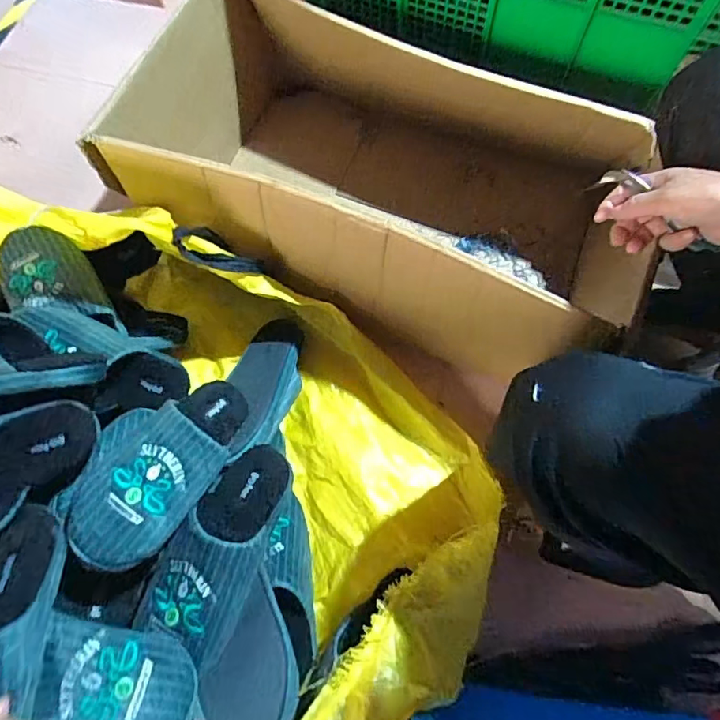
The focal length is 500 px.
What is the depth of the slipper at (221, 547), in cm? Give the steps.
Edges: (270, 444), (183, 644)
Actual size parallel to the image plane ≈ 24.9 cm
Size in the image = sqrt((270 - 183)^2 + (644 - 444)^2) = 218 px
Distance = focal length * actual size / size in the image = 500 * 24.9 / 218 = 57.1 cm
